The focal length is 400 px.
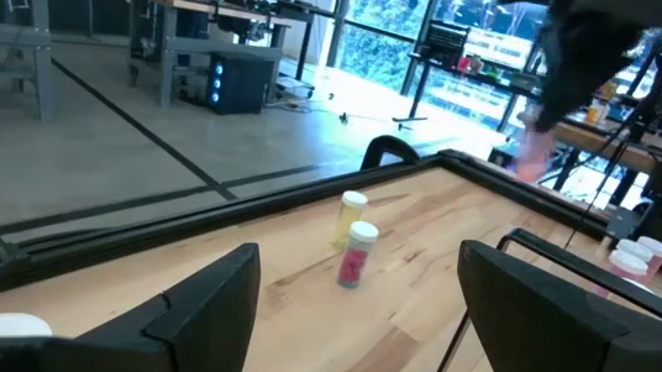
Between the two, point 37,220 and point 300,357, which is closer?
point 300,357

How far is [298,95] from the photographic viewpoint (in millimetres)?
3899

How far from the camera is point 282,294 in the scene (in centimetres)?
35.0

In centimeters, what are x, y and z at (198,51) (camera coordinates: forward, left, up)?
(284.5, 95.4, 96.6)

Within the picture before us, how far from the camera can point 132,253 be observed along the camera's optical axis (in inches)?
13.88

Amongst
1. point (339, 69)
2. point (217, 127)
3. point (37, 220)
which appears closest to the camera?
point (37, 220)

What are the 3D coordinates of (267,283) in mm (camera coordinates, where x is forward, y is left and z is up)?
(359, 58, -88)

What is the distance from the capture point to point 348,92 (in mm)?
4056

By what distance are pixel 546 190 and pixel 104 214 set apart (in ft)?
5.077

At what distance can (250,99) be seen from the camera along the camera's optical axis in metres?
3.127

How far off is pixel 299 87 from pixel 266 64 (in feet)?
3.225

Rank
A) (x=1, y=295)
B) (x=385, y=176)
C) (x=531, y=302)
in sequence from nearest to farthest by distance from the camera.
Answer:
(x=531, y=302), (x=1, y=295), (x=385, y=176)

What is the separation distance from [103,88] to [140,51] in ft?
1.826

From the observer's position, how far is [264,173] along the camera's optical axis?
7.273 ft

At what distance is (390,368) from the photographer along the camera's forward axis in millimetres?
305

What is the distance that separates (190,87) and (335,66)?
1.624 meters

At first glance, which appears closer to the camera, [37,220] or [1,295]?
[1,295]

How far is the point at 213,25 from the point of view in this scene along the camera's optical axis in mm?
3012

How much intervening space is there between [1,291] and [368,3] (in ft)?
13.929

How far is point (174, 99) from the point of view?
9.986 ft

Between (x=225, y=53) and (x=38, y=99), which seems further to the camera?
(x=225, y=53)

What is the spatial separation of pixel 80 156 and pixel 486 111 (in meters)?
3.051

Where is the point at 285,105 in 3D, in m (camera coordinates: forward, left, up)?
(3.586, 0.407, 0.720)
